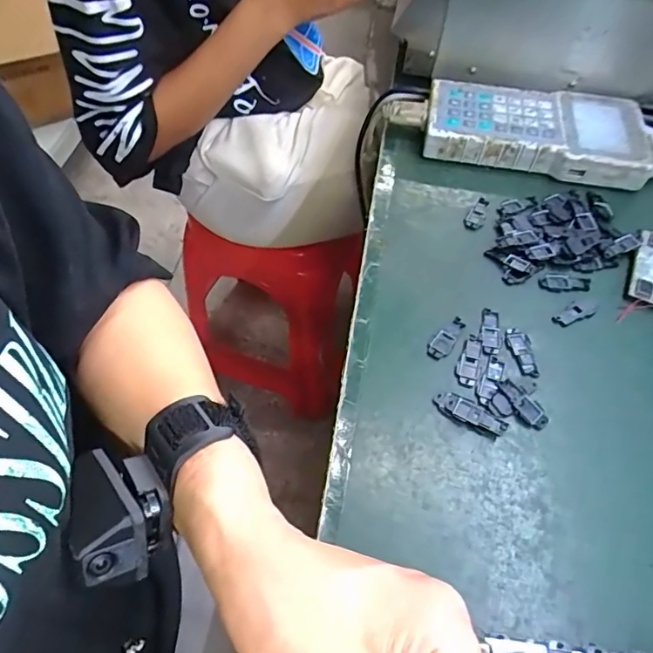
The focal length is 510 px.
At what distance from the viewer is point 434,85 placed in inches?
19.99

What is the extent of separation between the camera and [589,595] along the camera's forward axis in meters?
0.28

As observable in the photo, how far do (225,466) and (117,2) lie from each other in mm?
496

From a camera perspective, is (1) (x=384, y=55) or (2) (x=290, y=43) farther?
(2) (x=290, y=43)

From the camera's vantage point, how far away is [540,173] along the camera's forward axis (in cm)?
47.8

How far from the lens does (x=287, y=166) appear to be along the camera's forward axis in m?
0.64

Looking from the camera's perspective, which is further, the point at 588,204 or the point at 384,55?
the point at 384,55

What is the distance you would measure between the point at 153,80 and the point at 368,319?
414 millimetres

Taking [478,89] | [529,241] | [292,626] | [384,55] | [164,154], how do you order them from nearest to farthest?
[292,626] < [529,241] < [478,89] < [384,55] < [164,154]

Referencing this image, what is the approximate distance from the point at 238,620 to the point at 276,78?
656 mm

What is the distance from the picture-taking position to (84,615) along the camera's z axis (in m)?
0.23

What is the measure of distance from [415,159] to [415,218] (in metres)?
0.08

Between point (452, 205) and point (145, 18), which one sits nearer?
point (452, 205)

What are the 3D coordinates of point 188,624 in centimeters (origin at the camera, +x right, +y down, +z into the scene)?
(-10.0, 21.7, 36.2)

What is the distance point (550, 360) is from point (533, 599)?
160 mm

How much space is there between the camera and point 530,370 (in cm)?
35.8

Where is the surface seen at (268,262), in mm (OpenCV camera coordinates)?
(-94, -102, 819)

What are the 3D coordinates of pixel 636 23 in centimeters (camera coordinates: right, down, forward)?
(28.4, -27.6, 47.5)

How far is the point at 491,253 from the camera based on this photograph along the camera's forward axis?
0.42 metres

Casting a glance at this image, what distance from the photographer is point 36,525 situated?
19.3 centimetres

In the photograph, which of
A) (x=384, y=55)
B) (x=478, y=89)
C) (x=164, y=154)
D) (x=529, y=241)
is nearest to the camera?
(x=529, y=241)

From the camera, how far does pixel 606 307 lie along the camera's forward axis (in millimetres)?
394

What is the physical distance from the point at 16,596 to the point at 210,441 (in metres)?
0.09
